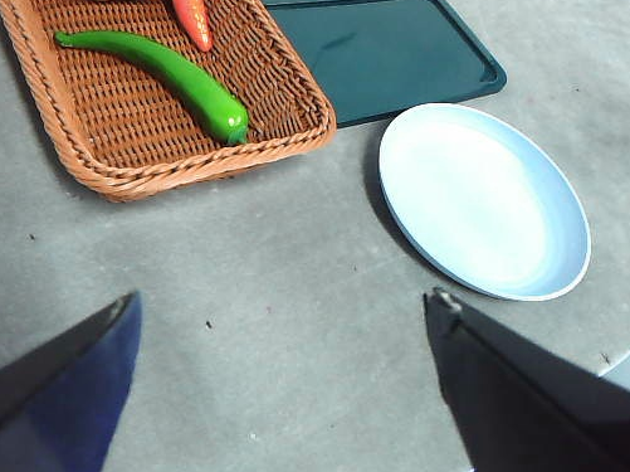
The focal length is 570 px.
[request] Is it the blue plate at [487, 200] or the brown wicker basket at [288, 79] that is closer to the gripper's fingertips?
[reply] The brown wicker basket
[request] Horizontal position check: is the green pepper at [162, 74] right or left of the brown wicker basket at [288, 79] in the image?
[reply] Left
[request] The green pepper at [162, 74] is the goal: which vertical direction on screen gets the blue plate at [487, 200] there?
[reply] Up
